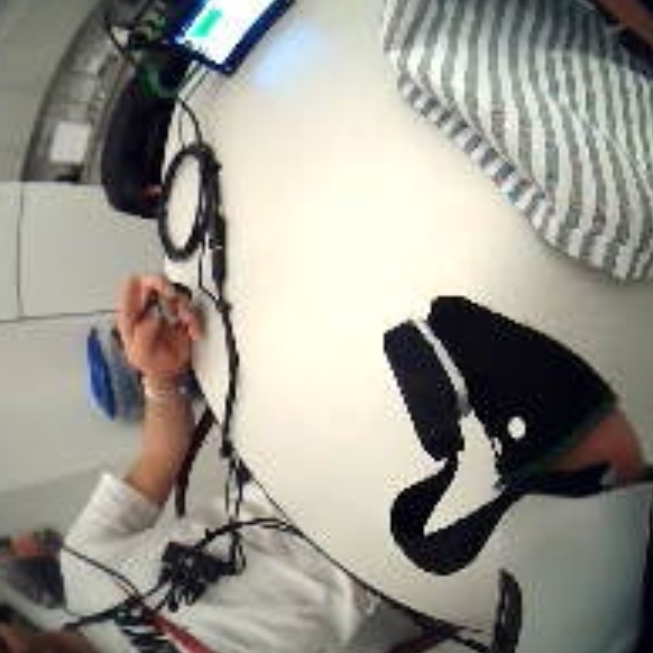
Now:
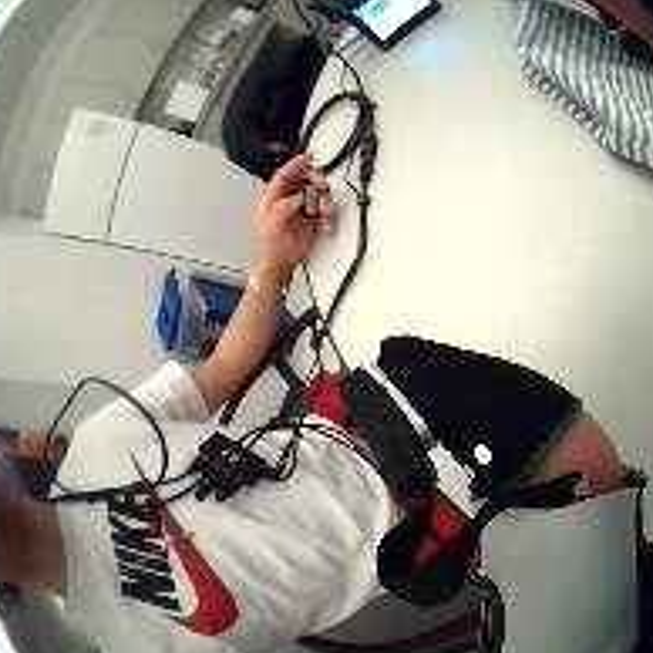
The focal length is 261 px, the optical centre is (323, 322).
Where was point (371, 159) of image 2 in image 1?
[222, 250]
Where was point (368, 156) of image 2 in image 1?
[218, 246]
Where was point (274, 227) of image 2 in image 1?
[144, 339]
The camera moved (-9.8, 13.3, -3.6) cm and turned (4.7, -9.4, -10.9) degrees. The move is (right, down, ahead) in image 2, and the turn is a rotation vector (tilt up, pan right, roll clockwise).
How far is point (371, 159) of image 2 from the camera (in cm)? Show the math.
In image 1: (222, 250)
Lens distortion: too large to triangulate
Estimated depth ≈ 28.0 cm
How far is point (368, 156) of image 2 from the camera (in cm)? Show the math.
In image 1: (218, 246)
Lens distortion: too large to triangulate
Estimated depth ≈ 27.8 cm
